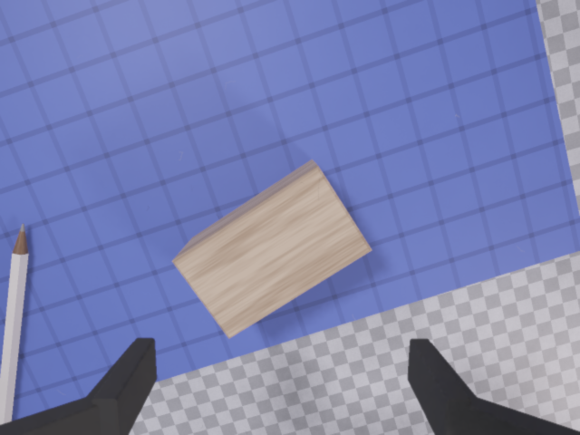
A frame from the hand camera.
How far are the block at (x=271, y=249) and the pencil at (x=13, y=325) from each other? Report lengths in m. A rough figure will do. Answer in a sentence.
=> Going straight from the block at (x=271, y=249) to the pencil at (x=13, y=325) covers 0.16 m.
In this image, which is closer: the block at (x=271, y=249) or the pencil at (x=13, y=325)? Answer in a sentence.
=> Between the block at (x=271, y=249) and the pencil at (x=13, y=325), the one closer to the camera is the block.
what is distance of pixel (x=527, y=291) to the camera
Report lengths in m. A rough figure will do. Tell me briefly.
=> The camera sees pixel (x=527, y=291) at a depth of 0.26 m.
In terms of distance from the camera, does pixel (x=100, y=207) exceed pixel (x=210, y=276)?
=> Yes
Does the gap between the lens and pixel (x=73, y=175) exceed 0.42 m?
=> No
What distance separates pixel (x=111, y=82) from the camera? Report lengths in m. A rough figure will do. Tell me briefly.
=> Pixel (x=111, y=82) is at a depth of 0.23 m.
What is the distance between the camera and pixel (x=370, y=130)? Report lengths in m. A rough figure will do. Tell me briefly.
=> The distance from the camera to pixel (x=370, y=130) is 0.24 m.
